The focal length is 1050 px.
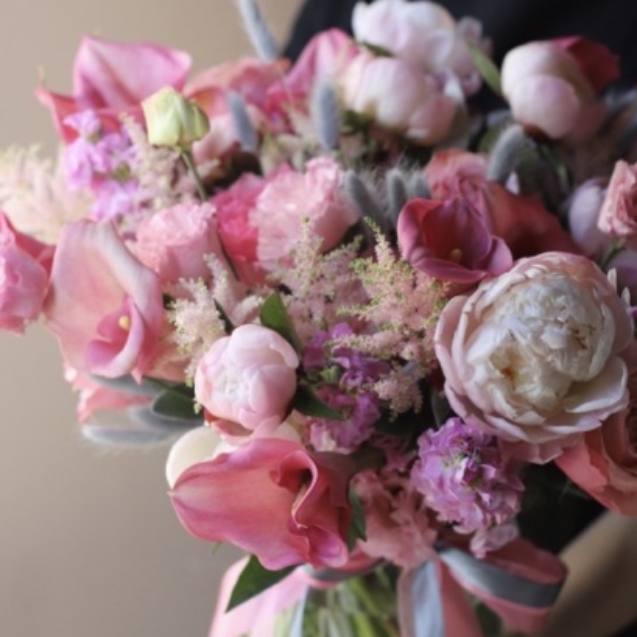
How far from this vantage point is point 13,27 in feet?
3.28

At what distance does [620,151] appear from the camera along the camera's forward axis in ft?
2.17

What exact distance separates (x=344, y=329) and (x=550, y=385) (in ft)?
0.34

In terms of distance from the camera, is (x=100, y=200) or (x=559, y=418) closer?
(x=559, y=418)

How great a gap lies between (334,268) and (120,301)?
11 cm

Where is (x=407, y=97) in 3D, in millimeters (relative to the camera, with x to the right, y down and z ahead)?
(52, -129, 616)

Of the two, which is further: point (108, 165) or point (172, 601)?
point (172, 601)

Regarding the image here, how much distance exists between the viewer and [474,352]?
44 centimetres

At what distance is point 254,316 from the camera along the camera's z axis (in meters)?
0.51

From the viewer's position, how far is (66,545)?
1.07m

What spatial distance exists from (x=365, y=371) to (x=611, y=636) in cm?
44

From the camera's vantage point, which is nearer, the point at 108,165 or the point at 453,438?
the point at 453,438

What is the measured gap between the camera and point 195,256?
528mm

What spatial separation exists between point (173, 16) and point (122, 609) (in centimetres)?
61

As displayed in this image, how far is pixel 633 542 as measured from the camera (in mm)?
774

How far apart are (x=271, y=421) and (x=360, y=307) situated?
0.24 feet

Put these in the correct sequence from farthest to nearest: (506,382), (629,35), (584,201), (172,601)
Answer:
(172,601) → (629,35) → (584,201) → (506,382)

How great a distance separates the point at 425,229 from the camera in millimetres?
485

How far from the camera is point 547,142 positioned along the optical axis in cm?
64

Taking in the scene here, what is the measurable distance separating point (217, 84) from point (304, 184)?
0.17 meters

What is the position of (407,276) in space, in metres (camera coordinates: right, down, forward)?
(0.04, -0.02, 0.48)

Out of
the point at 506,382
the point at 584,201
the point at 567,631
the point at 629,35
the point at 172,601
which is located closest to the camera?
the point at 506,382

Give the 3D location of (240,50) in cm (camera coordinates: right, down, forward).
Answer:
(-8, -27, 109)
